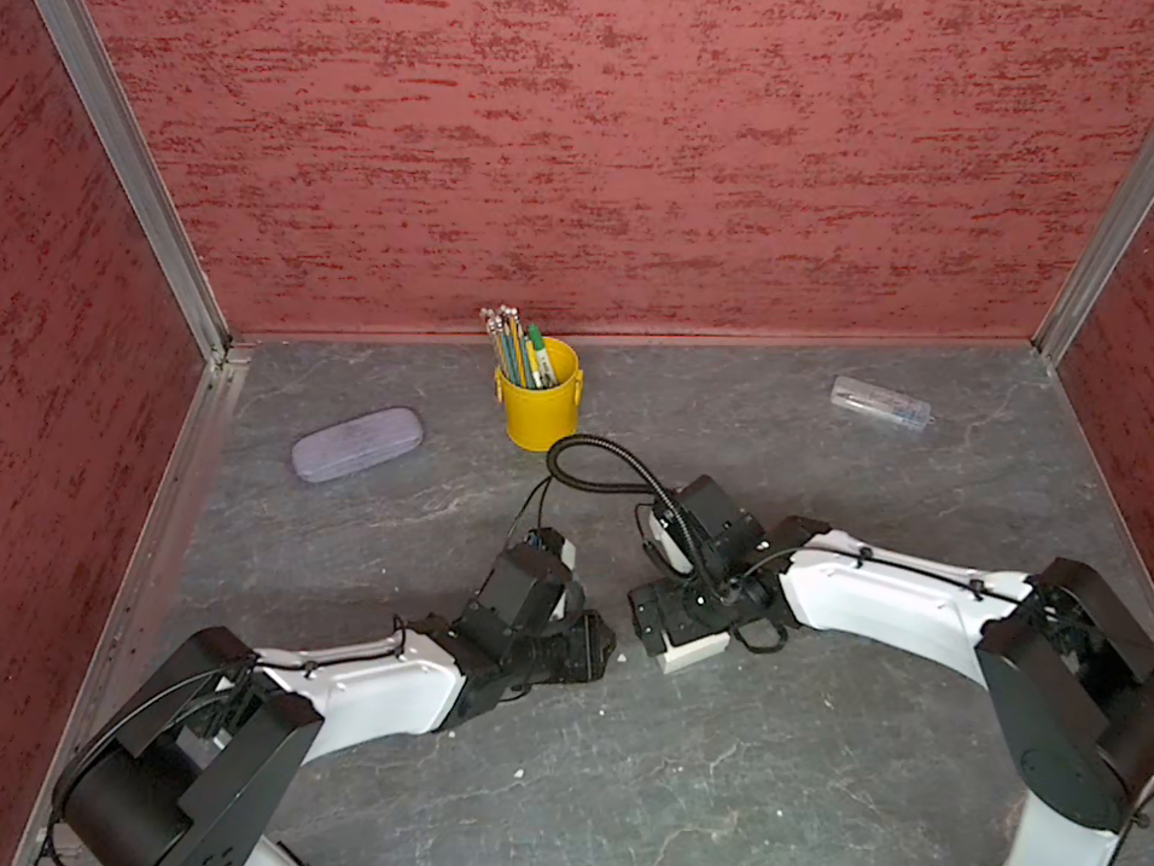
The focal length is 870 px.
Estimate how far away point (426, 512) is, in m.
1.057
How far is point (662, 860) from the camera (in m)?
0.812
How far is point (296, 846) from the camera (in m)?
0.816
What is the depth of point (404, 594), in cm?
99.0
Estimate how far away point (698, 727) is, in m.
0.894
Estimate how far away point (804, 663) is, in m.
0.940
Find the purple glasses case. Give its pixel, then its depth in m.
(334, 448), 1.074 m
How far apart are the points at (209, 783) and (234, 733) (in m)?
0.052
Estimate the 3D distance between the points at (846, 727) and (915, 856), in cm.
12.9
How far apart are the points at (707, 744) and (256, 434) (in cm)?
67.9
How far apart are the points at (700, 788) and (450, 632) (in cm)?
32.7
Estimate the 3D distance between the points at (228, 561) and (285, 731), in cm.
61.1
